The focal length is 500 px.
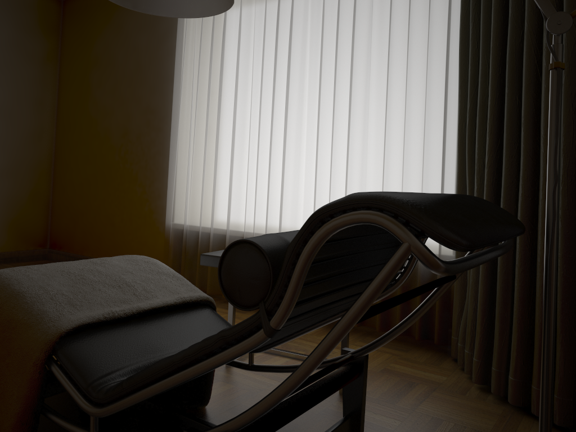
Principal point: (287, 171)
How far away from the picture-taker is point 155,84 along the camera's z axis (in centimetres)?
394

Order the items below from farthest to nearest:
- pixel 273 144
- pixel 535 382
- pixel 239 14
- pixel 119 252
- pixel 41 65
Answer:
pixel 41 65
pixel 119 252
pixel 239 14
pixel 273 144
pixel 535 382

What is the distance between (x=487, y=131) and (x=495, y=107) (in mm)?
102

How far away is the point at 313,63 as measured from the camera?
2.99 m

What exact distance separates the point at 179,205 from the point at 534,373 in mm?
2510

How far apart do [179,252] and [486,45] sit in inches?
96.9

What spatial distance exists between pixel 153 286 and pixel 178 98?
2.27 metres

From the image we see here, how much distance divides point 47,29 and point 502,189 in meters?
4.31

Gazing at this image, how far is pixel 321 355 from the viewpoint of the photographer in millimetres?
790

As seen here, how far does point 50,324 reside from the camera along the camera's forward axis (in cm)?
126

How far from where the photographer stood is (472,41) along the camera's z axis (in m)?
2.28

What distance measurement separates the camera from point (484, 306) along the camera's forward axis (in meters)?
2.04

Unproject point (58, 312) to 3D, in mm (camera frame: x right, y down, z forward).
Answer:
(-606, 374, 1314)

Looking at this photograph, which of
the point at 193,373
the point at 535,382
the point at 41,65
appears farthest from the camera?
the point at 41,65

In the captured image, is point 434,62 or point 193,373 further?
point 434,62

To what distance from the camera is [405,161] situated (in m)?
2.62

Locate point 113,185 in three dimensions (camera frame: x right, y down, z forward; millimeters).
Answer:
(-1463, 118, 4175)

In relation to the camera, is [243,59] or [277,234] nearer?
[277,234]

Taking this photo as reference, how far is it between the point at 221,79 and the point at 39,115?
2.21 m

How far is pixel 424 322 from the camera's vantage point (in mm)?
2538

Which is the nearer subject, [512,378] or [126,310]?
[126,310]

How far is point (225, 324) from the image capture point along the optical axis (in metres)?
1.60

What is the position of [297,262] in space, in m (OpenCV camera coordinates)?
(0.02, 0.15, 0.82)
